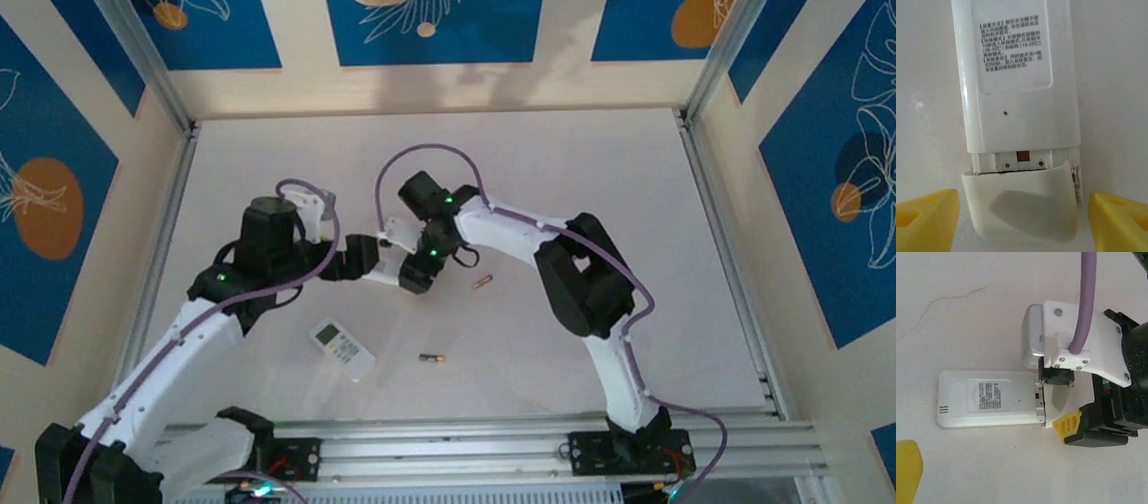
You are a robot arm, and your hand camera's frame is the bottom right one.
How far ahead of your fingertips is the white bracket at <1103, 346>, counting only the way the gripper faces?
Answer:
4.2 inches from the fingertips.
Left or right: which way must the jaws travel to line up with the white bracket at <1103, 346>?
Answer:
It's right for the white bracket at <1103, 346>.
